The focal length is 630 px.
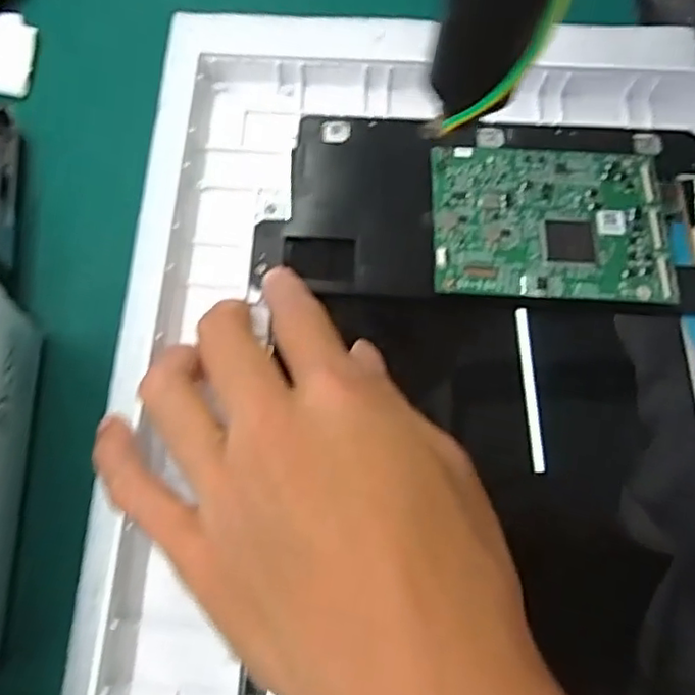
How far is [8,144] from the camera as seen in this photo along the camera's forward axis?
0.271 meters

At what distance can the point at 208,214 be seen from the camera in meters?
0.264

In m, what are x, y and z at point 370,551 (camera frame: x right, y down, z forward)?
(0.005, 0.047, 0.152)

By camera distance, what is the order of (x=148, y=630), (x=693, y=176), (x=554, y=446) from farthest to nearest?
1. (x=554, y=446)
2. (x=693, y=176)
3. (x=148, y=630)

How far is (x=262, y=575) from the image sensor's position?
161 millimetres

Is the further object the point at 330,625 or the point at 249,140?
the point at 249,140

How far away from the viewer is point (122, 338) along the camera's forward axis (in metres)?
0.253

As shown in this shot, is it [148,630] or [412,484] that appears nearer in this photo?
[412,484]

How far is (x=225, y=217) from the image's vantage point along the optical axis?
26.5 centimetres

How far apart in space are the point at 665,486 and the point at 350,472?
0.314 metres

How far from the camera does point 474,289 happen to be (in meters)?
0.254

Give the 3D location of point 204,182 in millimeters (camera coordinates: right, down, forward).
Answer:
(-64, -74, 269)

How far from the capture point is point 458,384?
51.1 centimetres

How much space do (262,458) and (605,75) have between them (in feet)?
0.790

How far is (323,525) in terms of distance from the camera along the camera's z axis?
156 mm

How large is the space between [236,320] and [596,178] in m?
0.172

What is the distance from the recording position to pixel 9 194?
26.0 centimetres

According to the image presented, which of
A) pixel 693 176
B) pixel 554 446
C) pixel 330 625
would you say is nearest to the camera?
pixel 330 625

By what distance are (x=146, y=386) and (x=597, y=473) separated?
0.392 meters

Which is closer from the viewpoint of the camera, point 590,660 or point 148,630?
point 148,630

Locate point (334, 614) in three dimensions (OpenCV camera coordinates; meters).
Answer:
(-0.004, 0.061, 0.150)

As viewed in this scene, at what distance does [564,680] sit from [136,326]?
446mm
